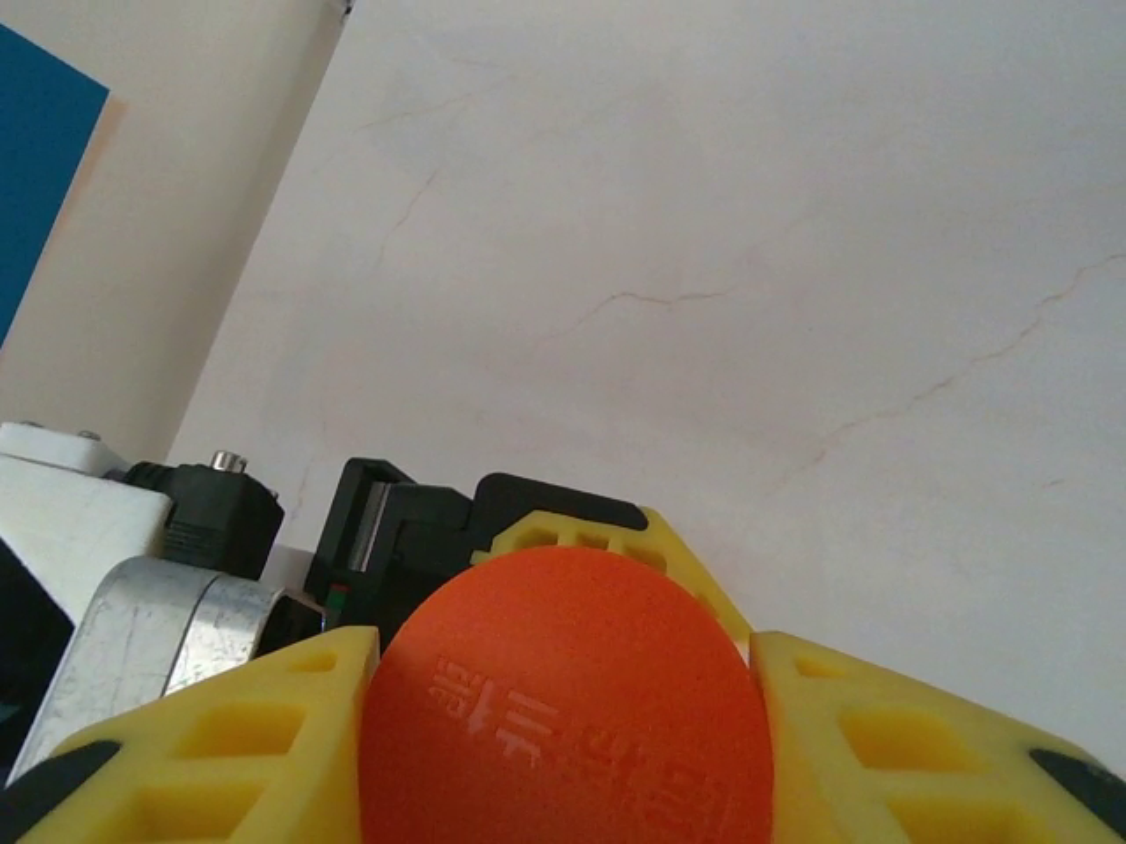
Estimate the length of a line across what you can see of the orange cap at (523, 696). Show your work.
Actual size ≈ 4.3 cm
Edge pixels: (366, 696), (760, 696)
Size in pixels = 760 - 366 = 394 px
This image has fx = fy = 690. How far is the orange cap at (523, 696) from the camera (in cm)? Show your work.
Distance = focal length × actual size / size in pixels = 690 × 4.3 / 394 = 7.5 cm
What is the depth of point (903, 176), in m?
0.350
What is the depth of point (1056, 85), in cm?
32.3
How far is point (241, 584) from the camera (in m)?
0.097
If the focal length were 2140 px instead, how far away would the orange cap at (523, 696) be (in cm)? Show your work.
Distance = focal length × actual size / size in pixels = 2140 × 4.3 / 394 = 23.4 cm
